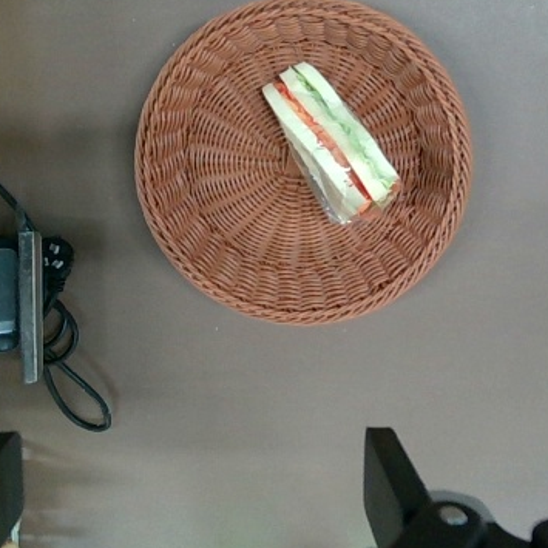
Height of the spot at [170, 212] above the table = 4cm.
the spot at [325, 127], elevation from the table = 8cm.
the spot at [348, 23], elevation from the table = 6cm.
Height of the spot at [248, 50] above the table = 2cm.
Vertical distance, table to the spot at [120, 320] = 0cm.
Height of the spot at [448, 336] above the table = 0cm.
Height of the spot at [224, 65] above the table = 2cm.
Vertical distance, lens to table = 57cm.
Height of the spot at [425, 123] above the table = 3cm.
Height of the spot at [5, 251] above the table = 6cm.
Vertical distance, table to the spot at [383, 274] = 4cm.
